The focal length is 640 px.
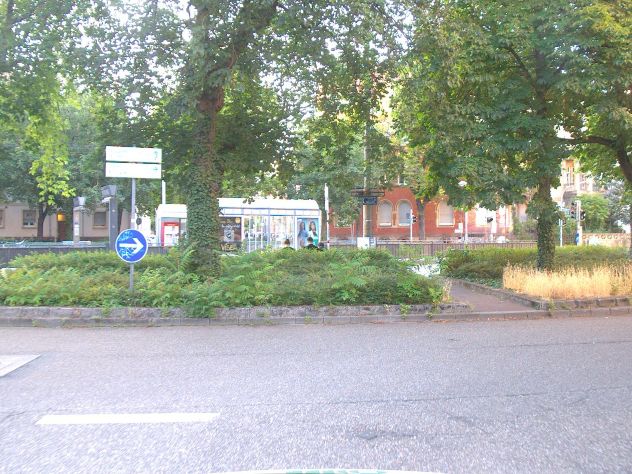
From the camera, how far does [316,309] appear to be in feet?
38.1

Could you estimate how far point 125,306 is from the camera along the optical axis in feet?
37.4

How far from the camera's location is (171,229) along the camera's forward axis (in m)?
36.1

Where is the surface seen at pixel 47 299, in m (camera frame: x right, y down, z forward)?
(-4.93, 1.09, 11.64)

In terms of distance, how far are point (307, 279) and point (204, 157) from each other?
363cm

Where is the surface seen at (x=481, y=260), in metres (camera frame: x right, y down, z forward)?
(4.78, 0.63, 18.56)

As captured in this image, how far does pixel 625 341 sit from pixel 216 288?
685 cm

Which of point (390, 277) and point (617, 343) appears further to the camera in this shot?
point (390, 277)

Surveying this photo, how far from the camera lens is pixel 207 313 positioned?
11.2 metres

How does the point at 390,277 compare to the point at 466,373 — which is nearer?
the point at 466,373

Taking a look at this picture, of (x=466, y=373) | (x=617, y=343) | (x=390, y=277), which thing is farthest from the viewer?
(x=390, y=277)

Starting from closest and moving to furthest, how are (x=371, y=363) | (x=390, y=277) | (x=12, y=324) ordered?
1. (x=371, y=363)
2. (x=12, y=324)
3. (x=390, y=277)

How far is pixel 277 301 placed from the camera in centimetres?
1180

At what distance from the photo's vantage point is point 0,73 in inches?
567

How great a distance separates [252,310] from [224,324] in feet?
1.91

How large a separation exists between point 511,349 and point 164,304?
6131mm

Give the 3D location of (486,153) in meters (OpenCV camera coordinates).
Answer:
(3.84, -1.78, 14.42)

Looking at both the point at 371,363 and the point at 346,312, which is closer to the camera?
the point at 371,363

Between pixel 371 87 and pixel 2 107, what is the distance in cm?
966

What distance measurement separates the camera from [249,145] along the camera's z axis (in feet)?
49.3

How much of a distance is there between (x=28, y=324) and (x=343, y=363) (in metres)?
6.41

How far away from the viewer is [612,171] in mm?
20875

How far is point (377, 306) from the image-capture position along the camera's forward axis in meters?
11.9
